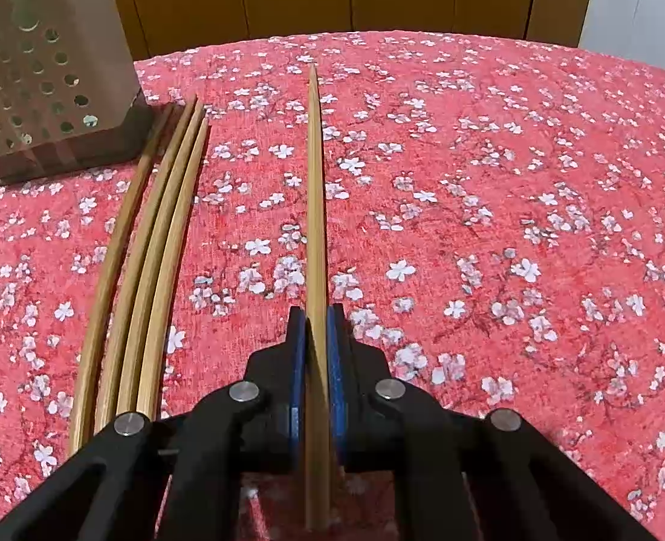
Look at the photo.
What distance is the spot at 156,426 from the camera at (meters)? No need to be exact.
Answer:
about 0.07 meters
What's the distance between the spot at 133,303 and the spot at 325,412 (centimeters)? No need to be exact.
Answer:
about 9 centimeters
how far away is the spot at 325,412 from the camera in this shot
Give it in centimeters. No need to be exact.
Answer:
about 11 centimeters
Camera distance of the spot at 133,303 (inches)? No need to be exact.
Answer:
about 5 inches
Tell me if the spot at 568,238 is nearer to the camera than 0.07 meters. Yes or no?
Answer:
no
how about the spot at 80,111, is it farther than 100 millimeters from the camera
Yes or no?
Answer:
yes
